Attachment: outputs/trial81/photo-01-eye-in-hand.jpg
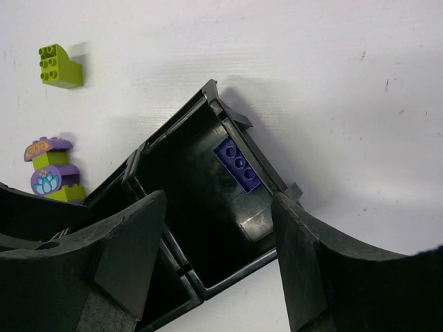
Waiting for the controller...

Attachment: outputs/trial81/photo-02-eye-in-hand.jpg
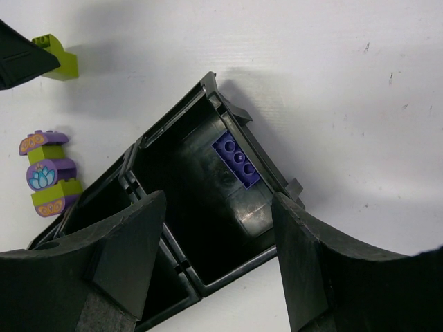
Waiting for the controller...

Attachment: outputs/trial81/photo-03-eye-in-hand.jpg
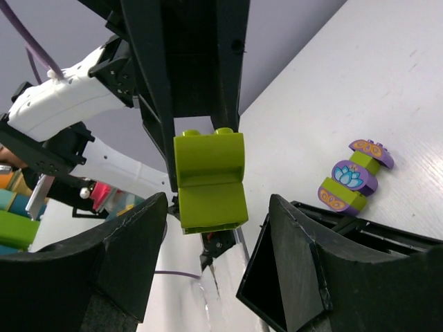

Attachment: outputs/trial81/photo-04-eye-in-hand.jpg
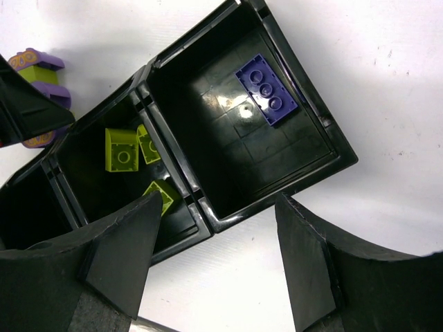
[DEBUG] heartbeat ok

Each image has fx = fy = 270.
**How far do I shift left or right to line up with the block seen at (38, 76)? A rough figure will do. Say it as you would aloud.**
Left two hundred twenty-four millimetres.

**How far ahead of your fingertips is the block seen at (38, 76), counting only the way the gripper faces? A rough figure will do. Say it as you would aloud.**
Two hundred six millimetres.

